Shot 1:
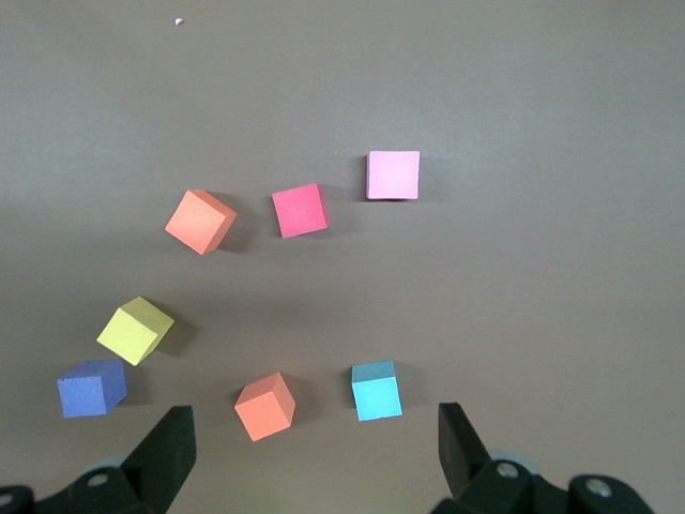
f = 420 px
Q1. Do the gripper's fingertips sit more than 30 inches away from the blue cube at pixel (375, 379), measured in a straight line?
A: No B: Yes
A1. A

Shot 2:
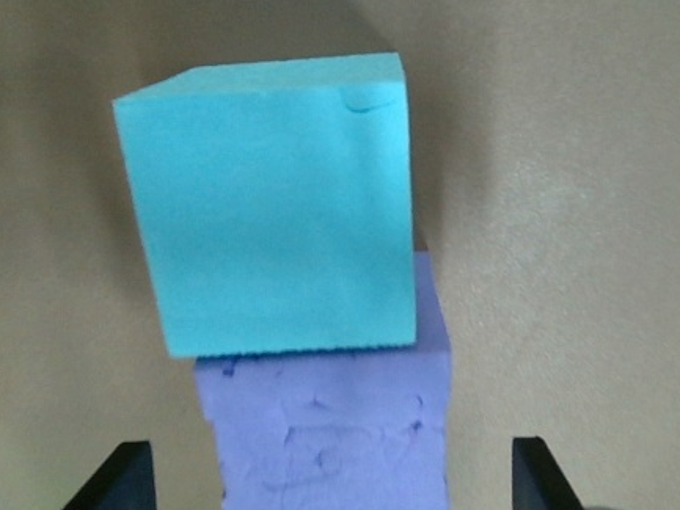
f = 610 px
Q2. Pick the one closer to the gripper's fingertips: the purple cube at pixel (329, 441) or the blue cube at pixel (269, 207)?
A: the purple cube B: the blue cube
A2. A

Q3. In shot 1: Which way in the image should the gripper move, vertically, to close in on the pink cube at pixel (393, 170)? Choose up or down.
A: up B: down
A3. A

